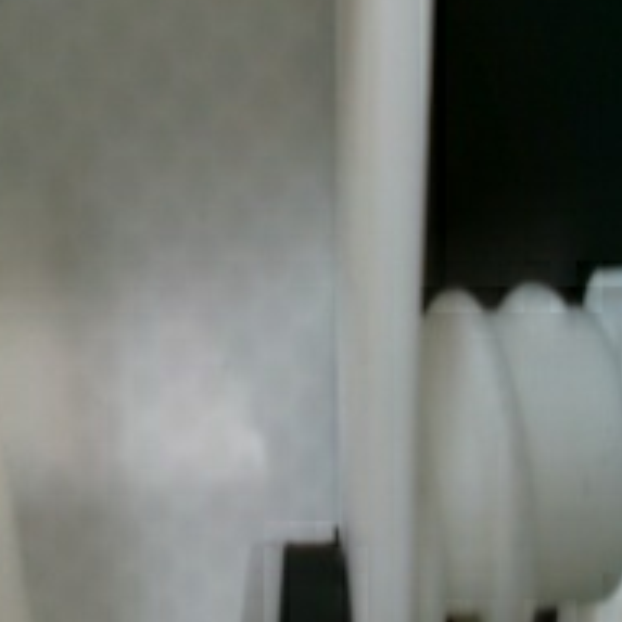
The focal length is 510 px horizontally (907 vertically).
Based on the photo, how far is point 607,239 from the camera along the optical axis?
0.088 metres

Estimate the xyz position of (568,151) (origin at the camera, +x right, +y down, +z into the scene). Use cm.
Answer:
(4.3, -1.5, 8.4)

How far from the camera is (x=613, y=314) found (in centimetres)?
8.2

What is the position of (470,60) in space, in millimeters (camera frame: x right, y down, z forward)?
(25, -22, 81)

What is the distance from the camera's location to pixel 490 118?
0.273 ft

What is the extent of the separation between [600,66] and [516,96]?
0.53 inches

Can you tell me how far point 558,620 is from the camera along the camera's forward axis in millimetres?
103

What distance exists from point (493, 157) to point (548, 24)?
0.014 meters

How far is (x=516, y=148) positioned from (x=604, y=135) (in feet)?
0.047

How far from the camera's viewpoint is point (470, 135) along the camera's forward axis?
0.274 ft

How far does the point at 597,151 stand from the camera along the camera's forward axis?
85 millimetres

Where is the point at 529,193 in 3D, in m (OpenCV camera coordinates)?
(0.037, -0.011, 0.086)

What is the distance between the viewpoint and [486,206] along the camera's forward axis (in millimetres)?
86

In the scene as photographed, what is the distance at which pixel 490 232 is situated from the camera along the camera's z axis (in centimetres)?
8.7

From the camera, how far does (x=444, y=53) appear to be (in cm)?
8.1
